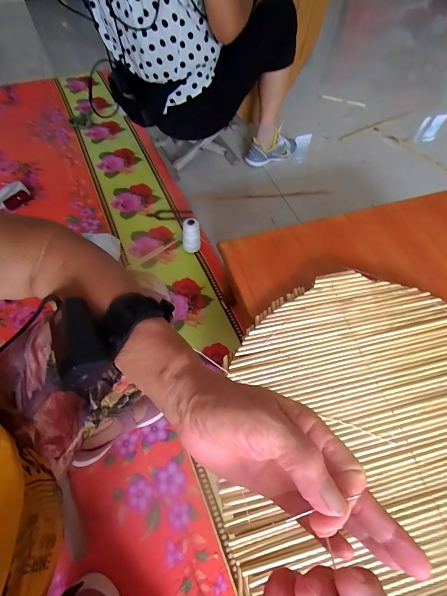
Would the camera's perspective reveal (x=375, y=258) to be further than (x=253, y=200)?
No

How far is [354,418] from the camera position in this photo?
45.8 centimetres

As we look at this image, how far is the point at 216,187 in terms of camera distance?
1.077 m

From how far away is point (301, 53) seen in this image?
1.113 meters

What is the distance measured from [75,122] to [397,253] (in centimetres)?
115.2

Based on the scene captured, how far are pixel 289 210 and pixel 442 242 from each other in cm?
55.1

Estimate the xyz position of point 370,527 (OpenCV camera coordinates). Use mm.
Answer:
(92, 144, 181)

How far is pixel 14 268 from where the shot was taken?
25.4 cm

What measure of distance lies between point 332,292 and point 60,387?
474 mm

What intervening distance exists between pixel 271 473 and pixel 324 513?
0.056 meters

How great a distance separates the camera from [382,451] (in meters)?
0.434

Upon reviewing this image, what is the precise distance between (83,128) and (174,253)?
62.1cm

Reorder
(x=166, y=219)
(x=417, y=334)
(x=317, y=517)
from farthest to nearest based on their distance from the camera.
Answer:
1. (x=166, y=219)
2. (x=417, y=334)
3. (x=317, y=517)

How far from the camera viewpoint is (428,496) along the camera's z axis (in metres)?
0.406

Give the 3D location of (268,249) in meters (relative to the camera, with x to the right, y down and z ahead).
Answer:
(0.098, -0.106, 0.636)

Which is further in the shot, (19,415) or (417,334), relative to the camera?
(417,334)

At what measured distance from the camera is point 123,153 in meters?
1.011

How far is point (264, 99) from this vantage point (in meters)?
0.934

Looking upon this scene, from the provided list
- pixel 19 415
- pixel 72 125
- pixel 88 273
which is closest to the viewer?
pixel 88 273

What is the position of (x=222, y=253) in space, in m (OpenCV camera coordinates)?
(-0.002, -0.098, 0.639)

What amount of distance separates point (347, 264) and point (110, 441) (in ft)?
1.990

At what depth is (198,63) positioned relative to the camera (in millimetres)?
730
